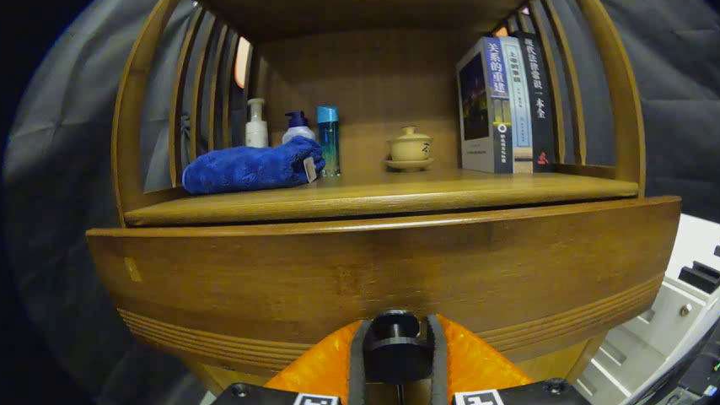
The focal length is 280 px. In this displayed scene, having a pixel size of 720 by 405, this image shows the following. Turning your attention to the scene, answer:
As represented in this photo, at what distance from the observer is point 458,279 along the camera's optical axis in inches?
5.92

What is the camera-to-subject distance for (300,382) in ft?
0.269

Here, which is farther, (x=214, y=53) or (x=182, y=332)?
(x=214, y=53)

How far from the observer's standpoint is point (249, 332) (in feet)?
0.542

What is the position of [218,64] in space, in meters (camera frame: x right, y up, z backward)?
(-0.271, 0.288, -0.397)

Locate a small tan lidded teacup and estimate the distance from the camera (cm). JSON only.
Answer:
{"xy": [411, 146], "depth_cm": 47.6}

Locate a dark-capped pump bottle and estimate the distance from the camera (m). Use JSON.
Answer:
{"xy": [298, 127], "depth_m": 0.527}

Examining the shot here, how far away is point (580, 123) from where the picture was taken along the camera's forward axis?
0.929ft

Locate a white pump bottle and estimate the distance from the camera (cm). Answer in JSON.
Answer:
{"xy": [255, 126], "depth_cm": 52.9}

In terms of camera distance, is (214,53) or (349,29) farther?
(349,29)

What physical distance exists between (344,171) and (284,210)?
39.4 cm

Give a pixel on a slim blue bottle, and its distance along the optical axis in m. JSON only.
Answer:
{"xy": [328, 139], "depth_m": 0.525}

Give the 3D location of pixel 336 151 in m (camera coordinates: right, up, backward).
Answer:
(-0.048, 0.116, -0.541)

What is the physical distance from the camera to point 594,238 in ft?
0.465

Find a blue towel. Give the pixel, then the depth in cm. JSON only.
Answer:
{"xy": [249, 168], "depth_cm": 32.7}

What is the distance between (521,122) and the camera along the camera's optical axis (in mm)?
354

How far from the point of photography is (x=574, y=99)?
0.279 m

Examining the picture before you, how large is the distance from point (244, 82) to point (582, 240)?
0.661 meters

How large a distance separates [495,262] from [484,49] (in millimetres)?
390

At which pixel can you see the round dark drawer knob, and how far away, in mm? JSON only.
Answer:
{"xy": [396, 349], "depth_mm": 110}

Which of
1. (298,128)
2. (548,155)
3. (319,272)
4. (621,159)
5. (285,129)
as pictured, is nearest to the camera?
(319,272)

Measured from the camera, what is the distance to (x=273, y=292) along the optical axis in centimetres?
15.8

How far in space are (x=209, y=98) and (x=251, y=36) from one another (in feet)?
0.830
